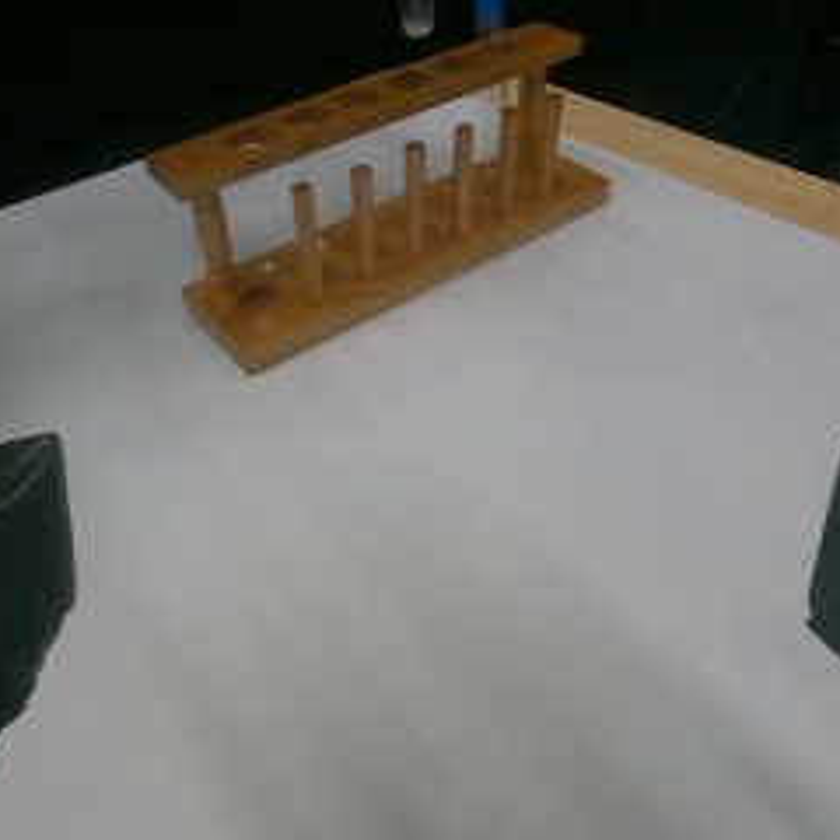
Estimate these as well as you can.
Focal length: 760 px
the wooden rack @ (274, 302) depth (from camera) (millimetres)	365
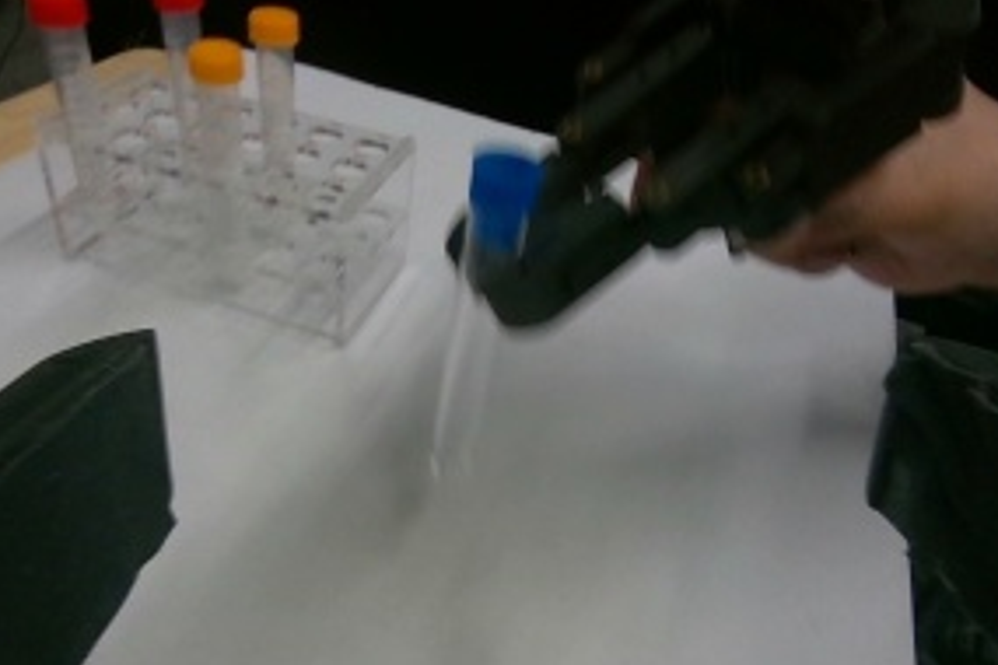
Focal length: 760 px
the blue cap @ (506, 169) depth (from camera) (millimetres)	177
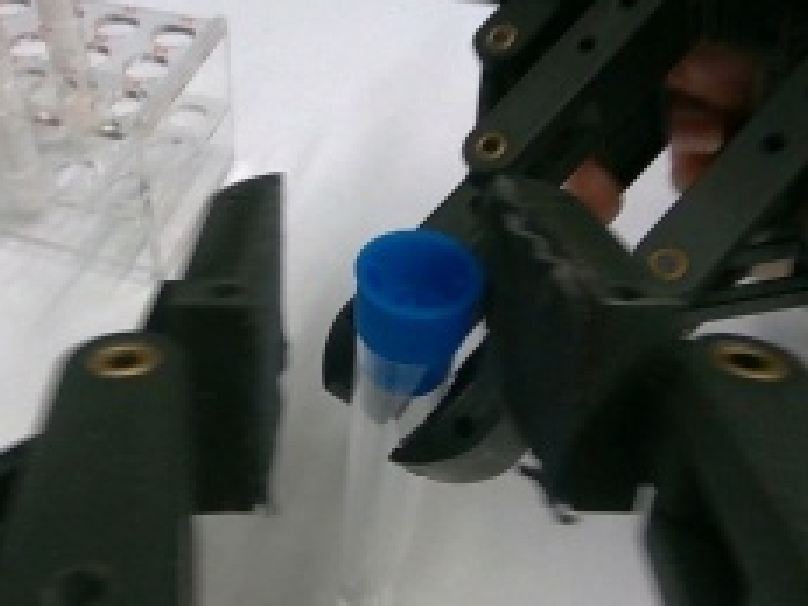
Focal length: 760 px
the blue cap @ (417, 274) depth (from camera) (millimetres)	105
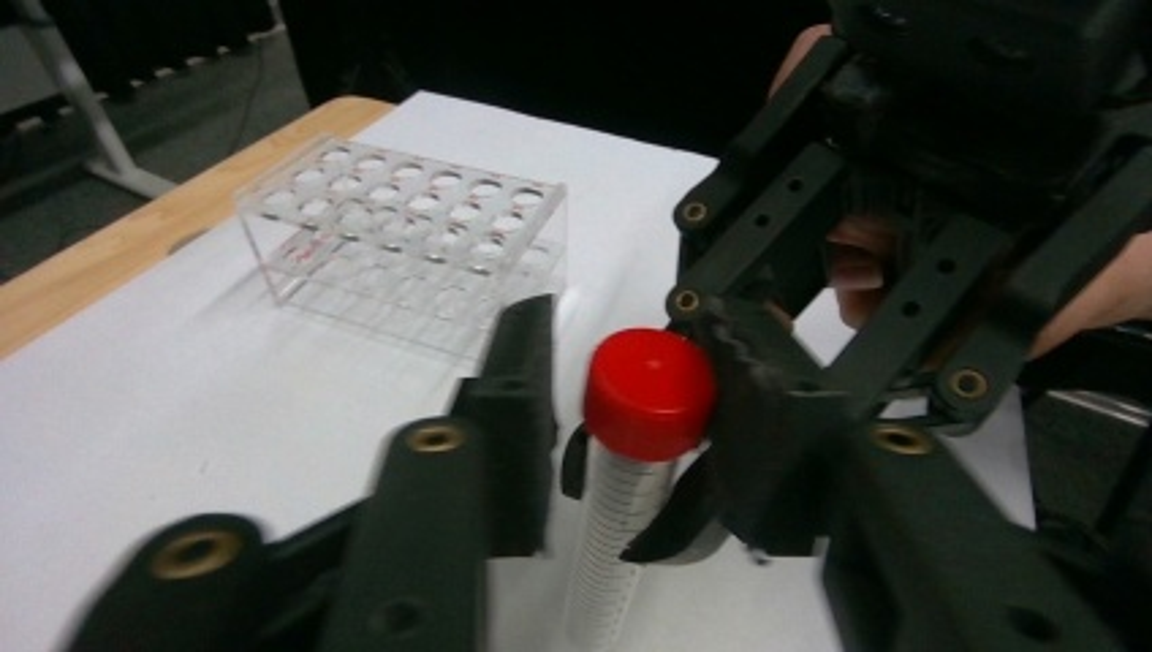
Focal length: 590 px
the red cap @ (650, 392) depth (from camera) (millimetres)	92
